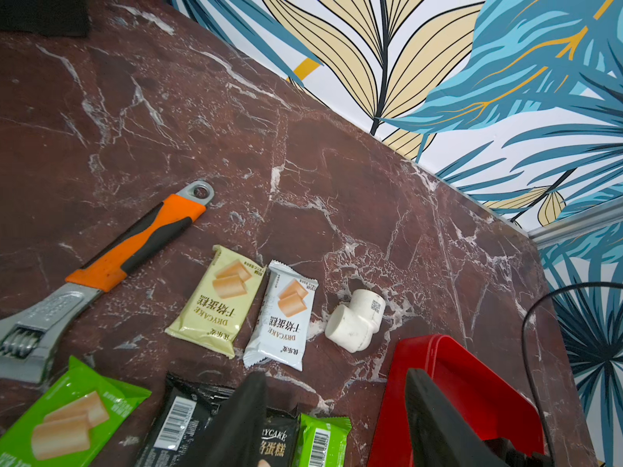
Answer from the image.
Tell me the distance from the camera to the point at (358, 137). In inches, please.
Around 16.2 in.
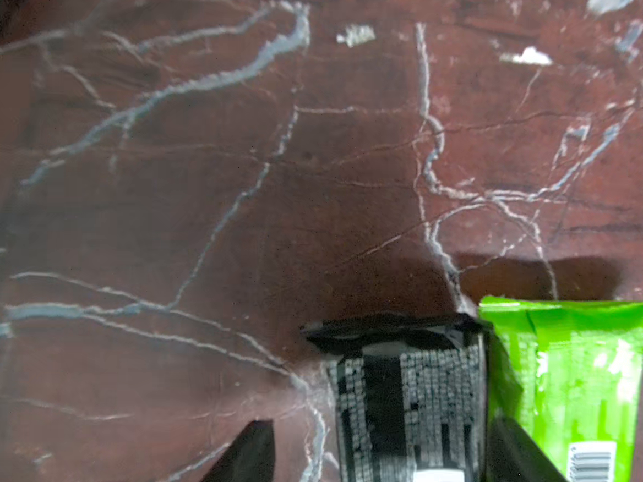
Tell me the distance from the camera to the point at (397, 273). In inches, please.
Around 4.5 in.
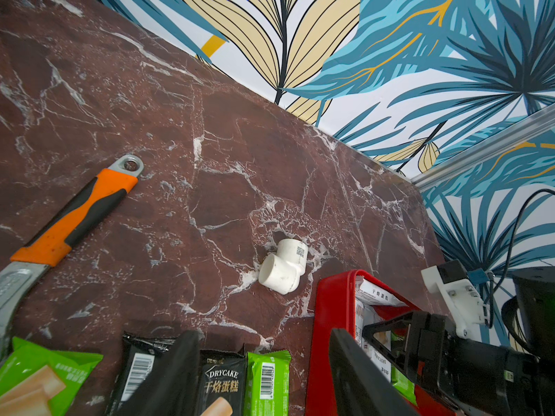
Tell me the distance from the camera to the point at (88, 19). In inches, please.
Around 10.5 in.
